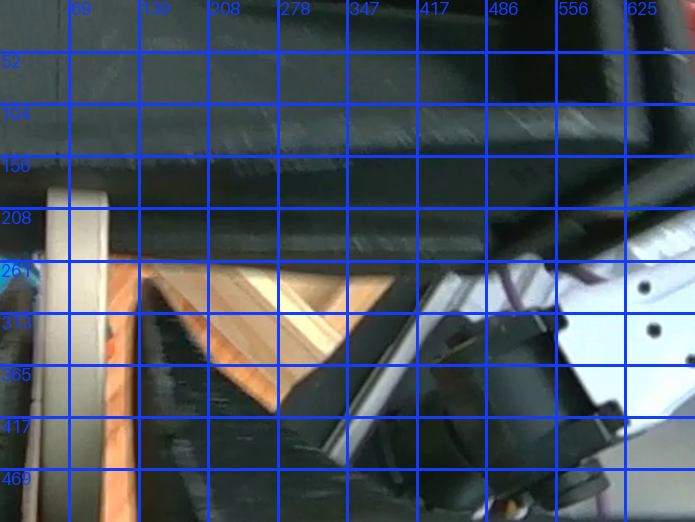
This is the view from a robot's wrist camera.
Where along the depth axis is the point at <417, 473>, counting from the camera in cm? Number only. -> 58.6
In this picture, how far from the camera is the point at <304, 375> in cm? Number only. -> 61.6
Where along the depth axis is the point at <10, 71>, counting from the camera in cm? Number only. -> 10.4
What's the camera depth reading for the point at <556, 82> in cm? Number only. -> 11.6
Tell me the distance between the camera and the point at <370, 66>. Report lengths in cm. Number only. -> 11.5
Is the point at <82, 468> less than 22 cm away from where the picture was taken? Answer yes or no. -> yes
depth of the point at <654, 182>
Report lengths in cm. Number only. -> 11.6
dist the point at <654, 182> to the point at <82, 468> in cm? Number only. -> 6.6
